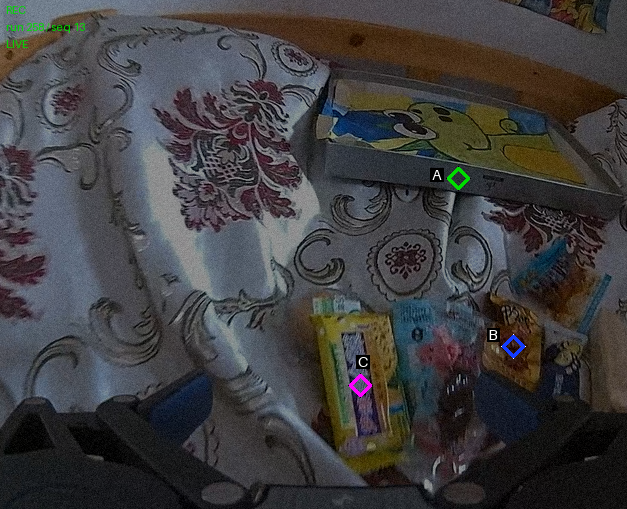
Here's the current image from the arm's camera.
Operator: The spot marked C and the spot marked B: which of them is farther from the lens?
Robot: The spot marked B
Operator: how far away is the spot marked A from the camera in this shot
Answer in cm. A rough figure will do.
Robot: 38cm
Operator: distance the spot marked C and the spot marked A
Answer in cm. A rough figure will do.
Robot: 24cm
